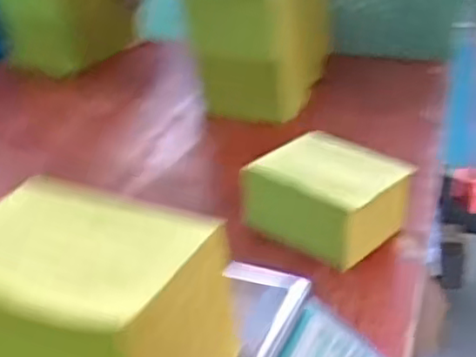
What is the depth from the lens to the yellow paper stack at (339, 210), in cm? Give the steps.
Edges: (241, 169), (401, 229)
Physical size parallel to the image plane ≈ 21.0 cm
Size in pixels = √((401 - 241)² + (229 - 169)²) = 171 px
Focal length ≈ 660 px
Depth = focal length × physical size / size in pixels = 660 × 21.0 / 171 = 81.1 cm
